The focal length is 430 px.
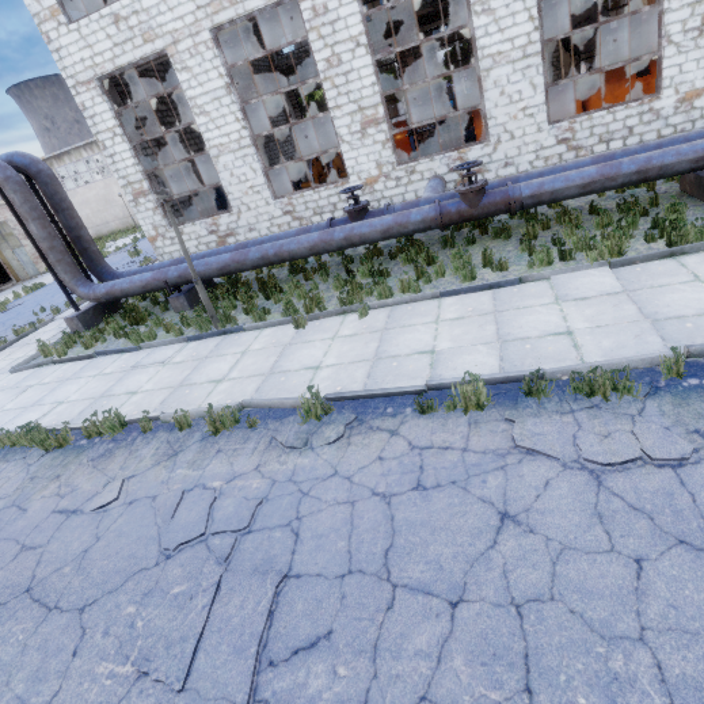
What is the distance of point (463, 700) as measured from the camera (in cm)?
294

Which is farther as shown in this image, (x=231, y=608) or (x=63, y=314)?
(x=63, y=314)

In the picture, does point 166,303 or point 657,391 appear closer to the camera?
point 657,391

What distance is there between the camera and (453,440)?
5.01 meters

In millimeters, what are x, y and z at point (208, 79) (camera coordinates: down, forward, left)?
(-8551, 13442, 4472)

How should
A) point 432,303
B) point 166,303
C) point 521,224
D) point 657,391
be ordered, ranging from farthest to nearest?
point 166,303 > point 521,224 > point 432,303 > point 657,391

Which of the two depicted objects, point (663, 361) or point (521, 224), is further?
point (521, 224)

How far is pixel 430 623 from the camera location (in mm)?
3415

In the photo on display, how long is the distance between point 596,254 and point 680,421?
164 inches

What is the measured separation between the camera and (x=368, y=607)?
3.69 meters

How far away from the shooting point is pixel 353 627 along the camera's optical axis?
11.8 feet

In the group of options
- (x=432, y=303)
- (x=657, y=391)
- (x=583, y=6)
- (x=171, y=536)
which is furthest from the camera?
(x=583, y=6)

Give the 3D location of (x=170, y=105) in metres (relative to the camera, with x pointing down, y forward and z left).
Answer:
(-10.74, 18.77, 7.85)

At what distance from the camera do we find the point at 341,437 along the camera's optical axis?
5628 mm

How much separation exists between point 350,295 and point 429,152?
1000 cm

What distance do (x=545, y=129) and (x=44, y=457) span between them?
46.6 ft

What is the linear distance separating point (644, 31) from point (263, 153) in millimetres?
22990

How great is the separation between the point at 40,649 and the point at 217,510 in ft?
6.18

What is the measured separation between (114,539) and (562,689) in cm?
487

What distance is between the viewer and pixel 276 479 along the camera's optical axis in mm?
5383

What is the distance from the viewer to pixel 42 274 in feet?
103

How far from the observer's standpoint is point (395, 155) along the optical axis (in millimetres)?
13460

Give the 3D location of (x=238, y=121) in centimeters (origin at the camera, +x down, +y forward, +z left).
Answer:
(-748, 1390, 366)
